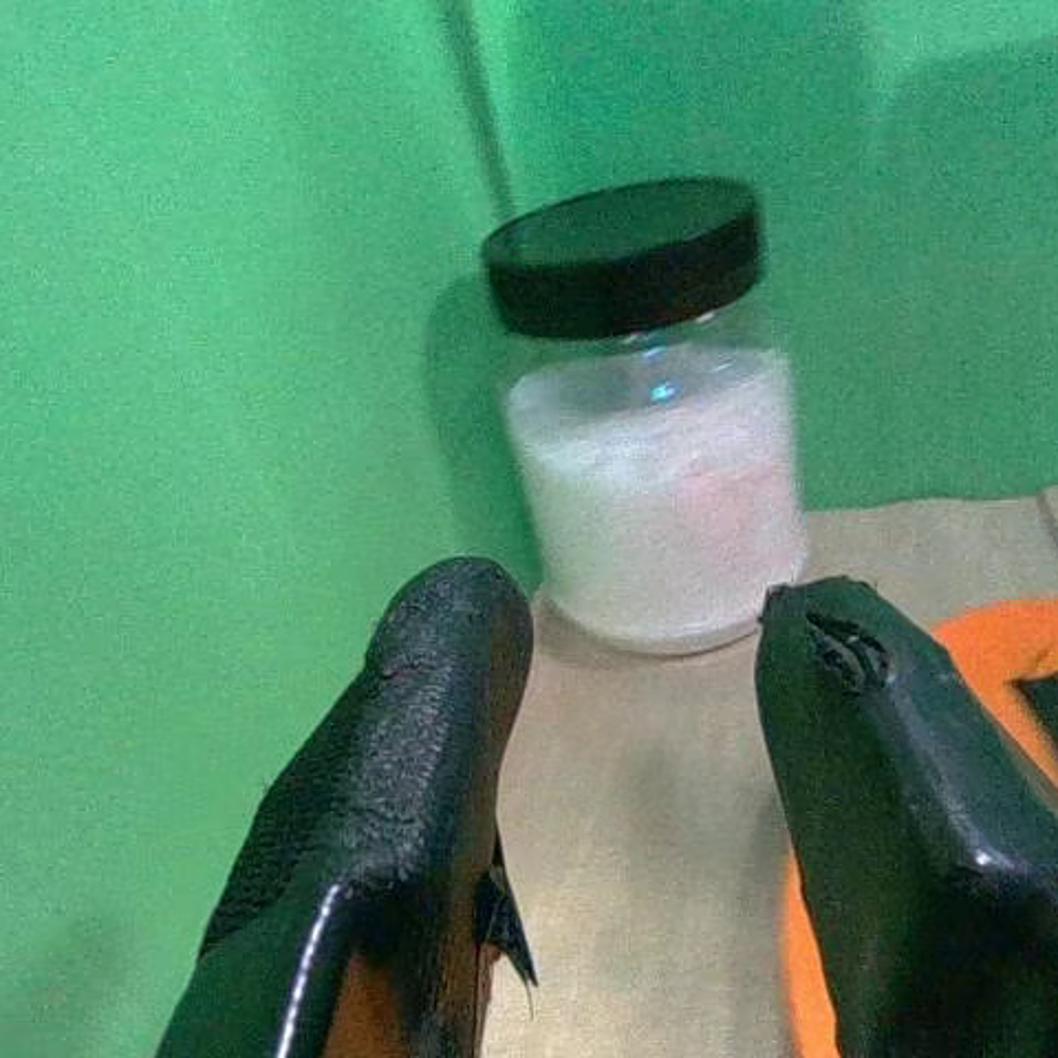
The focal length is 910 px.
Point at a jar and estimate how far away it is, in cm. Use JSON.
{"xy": [644, 380], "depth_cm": 31.0}
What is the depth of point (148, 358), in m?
0.228
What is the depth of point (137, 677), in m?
0.220
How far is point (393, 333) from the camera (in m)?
0.323
